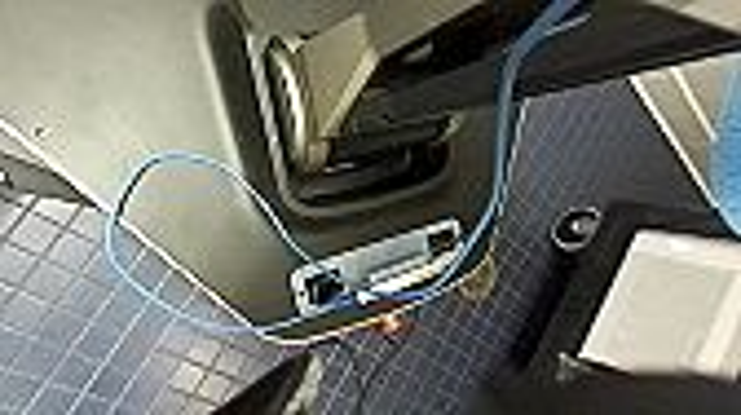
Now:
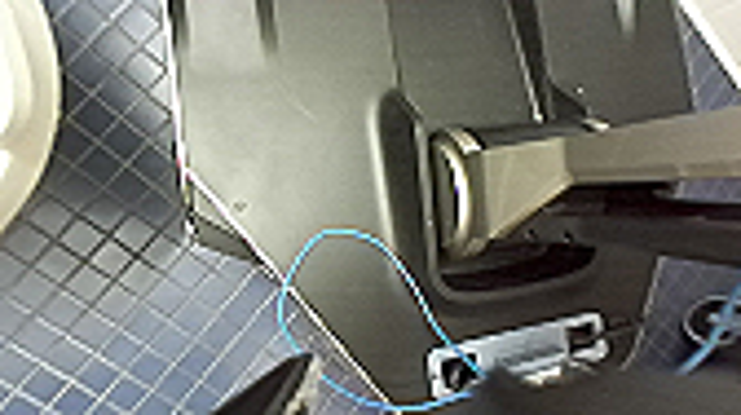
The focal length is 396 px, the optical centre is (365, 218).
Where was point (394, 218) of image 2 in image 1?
[238, 138]
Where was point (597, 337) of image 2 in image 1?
[456, 241]
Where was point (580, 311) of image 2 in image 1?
[438, 218]
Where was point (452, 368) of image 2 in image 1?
[313, 285]
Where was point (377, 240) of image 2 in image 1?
[217, 161]
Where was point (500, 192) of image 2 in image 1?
[323, 89]
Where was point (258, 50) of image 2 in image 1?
out of view
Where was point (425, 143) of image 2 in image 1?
[260, 54]
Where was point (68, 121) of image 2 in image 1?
out of view
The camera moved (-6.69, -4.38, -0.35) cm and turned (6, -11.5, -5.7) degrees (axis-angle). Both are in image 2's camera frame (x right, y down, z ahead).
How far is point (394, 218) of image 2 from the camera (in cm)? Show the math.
Same point in image 1: (238, 138)
Lens distortion: small
Without the rotation = (238, 138) rotated by (-6, 11.5, 5.7) degrees = (329, 175)
Parallax in x = 329 − 394 = -65 px
Pixels from centre = 329 − 365 = -36 px
Depth = (focal length × move right − pixels from centre × move ahead) ÷ parallax = (396 × (-6.69) − (-36) × (-0.35)) ÷ (-65) = (-2649.24 − 12.6) ÷ (-65) = -2661.84 ÷ (-65) = 41.0 cm
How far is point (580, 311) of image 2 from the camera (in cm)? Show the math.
Same point in image 1: (438, 218)
Lens distortion: small
Without the rotation = (438, 218) rotated by (-6, 11.5, 5.7) degrees = (523, 273)
Parallax in x = 523 − 580 = -57 px
Pixels from centre = 523 − 365 = 158 px
Depth = (focal length × move right − pixels from centre × move ahead) ÷ parallax = (396 × (-6.69) − 158 × (-0.35)) ÷ (-57) = (-2649.24 − (-55.3)) ÷ (-57) = -2593.94 ÷ (-57) = 45.5 cm
